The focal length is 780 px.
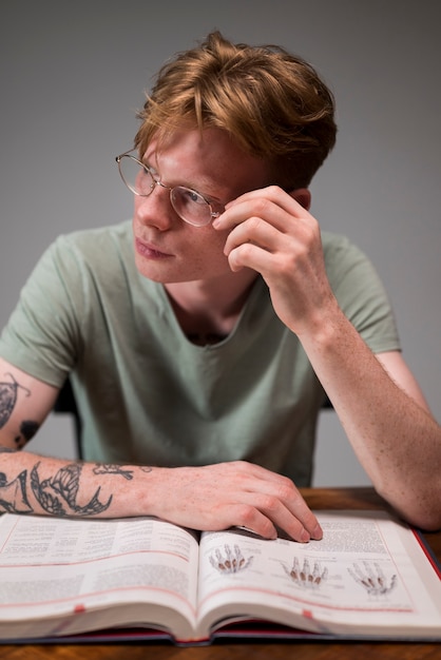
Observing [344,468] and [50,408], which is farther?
[344,468]

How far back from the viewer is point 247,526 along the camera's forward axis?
1.08 m

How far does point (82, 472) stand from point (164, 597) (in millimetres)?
379

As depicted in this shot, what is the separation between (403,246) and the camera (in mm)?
2723

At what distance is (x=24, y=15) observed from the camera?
2502 mm

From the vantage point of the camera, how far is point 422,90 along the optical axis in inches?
103

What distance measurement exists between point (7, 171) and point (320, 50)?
1.11m

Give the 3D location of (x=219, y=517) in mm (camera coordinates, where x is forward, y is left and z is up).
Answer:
(1099, 1, -263)

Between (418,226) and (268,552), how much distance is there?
1.90 meters

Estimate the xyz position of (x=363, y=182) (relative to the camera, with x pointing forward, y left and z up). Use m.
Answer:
(2.67, -0.49, 0.50)

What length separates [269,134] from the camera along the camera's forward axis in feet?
4.36

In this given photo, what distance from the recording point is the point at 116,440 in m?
1.65

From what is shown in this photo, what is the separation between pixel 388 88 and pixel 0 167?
1.32m

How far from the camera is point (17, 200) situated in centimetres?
265

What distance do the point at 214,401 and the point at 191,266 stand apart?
1.12 ft

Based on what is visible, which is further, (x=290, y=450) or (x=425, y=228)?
(x=425, y=228)

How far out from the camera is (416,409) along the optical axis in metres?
1.32

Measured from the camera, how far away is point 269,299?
1611 mm

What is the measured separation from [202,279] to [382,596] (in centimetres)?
73

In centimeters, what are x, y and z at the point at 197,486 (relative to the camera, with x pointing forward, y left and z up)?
(115, 3, -23)

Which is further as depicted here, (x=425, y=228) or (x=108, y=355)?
(x=425, y=228)

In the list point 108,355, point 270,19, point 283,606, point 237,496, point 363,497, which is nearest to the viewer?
point 283,606

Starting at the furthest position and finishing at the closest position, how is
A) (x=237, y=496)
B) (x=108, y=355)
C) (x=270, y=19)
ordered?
(x=270, y=19), (x=108, y=355), (x=237, y=496)
